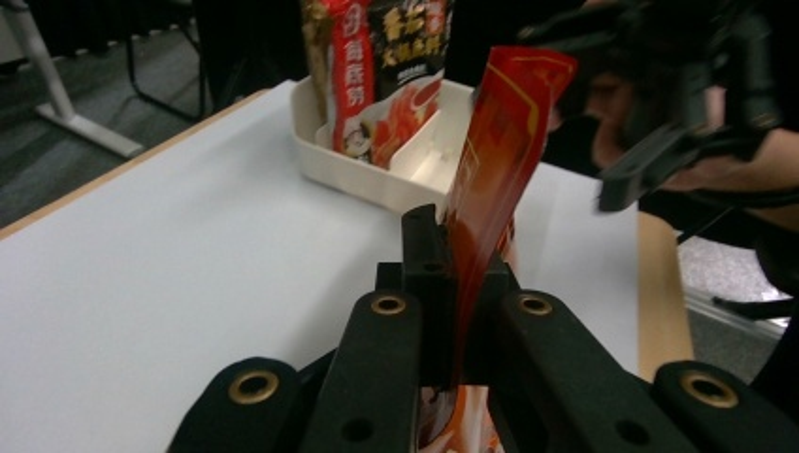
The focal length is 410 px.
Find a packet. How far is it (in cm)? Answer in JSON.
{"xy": [375, 42], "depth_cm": 35.3}
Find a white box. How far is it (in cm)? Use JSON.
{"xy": [404, 187], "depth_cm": 37.6}
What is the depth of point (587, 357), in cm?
6.1
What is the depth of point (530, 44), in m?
0.22
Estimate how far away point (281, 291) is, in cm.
32.5
